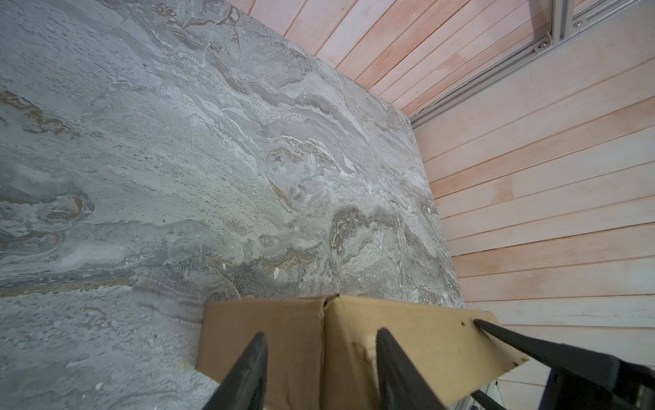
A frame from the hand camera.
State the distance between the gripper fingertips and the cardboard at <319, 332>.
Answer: 4 millimeters.
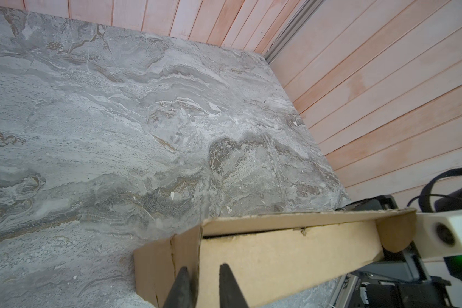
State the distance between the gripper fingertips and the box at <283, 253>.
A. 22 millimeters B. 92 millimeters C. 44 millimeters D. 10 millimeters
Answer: B
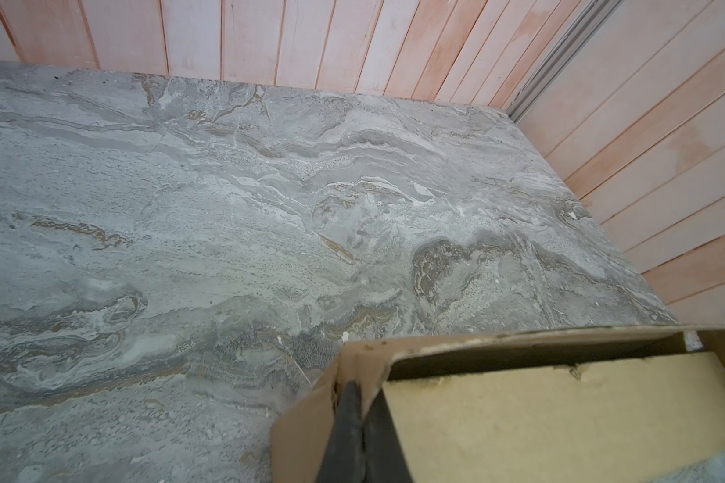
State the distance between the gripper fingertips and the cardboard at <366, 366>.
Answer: 17 millimeters.
